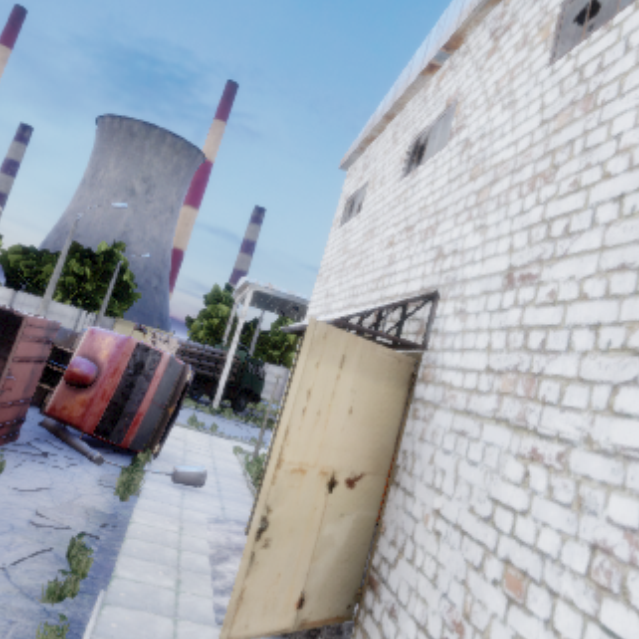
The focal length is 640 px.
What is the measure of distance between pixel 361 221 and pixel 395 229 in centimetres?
390

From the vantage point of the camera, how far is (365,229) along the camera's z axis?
55.0ft

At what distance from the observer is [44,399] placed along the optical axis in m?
22.4

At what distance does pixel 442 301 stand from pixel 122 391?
43.0 ft

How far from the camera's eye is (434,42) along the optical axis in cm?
1377

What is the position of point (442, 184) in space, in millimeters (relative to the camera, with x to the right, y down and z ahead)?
(2265, -2523, 11388)

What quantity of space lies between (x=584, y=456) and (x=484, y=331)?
272 centimetres

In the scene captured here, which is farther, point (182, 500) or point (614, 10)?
point (182, 500)

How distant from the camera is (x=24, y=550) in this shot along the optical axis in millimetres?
9917

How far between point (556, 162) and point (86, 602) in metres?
8.22

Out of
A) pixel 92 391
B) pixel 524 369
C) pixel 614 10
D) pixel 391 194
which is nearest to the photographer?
pixel 524 369

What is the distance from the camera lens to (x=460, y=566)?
7228 mm

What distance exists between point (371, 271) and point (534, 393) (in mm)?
8465

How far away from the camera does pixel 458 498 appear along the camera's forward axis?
7668 mm

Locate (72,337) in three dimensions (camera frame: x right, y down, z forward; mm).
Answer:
(-8705, 482, 22920)

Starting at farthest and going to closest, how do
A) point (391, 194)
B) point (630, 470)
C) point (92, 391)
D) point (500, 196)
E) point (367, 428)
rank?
1. point (92, 391)
2. point (391, 194)
3. point (367, 428)
4. point (500, 196)
5. point (630, 470)

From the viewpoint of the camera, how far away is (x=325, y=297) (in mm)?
19541

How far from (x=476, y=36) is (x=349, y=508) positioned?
8.93m

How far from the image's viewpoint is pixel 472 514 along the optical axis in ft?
23.8

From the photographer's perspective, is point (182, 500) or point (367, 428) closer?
point (367, 428)

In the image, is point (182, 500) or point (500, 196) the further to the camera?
point (182, 500)

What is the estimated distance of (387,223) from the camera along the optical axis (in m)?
14.6

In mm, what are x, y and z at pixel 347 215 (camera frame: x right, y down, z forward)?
(946, -3558, 20997)
